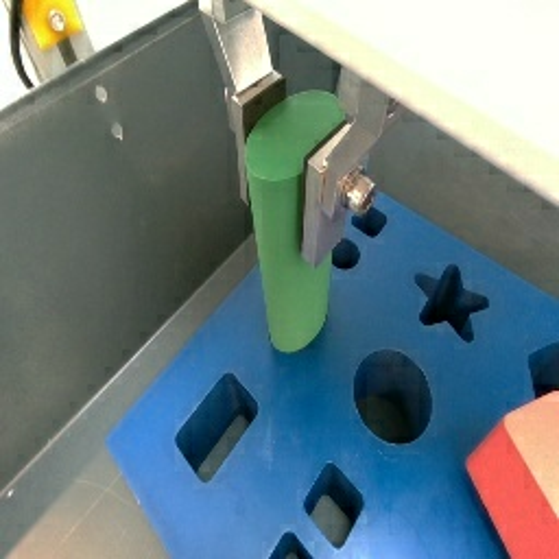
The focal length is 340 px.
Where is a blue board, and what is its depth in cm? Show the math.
Pixel: (306, 439)
Edge pixels: (160, 377), (529, 377)
Size in pixels = 529 - 160 = 369 px
True size ≈ 21.1 cm
Distance = focal length * true size / size in pixels = 340 * 21.1 / 369 = 19.4 cm
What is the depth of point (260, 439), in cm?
18.2
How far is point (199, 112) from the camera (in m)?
0.249
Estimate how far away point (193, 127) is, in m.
0.248
